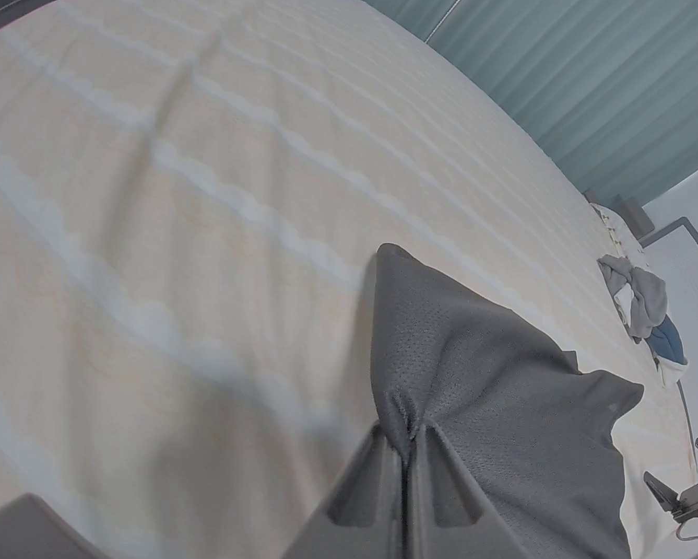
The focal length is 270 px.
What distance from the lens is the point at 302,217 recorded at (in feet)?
0.49

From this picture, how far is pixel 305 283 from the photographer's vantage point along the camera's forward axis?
0.13m

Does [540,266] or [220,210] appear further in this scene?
[540,266]

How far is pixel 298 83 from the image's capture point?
22.1 centimetres

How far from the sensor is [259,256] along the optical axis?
12.7 cm

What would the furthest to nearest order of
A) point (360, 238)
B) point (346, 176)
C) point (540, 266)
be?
point (540, 266)
point (346, 176)
point (360, 238)

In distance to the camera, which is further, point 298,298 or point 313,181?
point 313,181

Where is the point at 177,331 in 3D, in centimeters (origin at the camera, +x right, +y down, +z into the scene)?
(-6.5, 1.9, 9.5)

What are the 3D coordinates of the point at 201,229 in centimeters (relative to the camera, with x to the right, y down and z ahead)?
(-6.9, -2.3, 11.9)

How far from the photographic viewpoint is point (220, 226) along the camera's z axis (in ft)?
0.41

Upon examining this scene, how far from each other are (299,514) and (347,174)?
0.19 m

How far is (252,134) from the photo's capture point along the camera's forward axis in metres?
0.16

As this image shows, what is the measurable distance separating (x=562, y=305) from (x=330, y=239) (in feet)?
1.00

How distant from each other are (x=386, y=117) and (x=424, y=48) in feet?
2.68

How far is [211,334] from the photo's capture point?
0.10m

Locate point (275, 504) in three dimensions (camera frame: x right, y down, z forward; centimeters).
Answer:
(-3.0, 7.9, 8.0)

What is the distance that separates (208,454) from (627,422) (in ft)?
1.65

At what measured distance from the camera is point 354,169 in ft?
0.64

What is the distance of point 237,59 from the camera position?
0.20m

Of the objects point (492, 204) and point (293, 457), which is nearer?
point (293, 457)

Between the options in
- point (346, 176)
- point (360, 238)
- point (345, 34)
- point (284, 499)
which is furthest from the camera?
point (345, 34)

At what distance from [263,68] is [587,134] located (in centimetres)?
165.0

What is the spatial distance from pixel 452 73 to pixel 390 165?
0.80 m
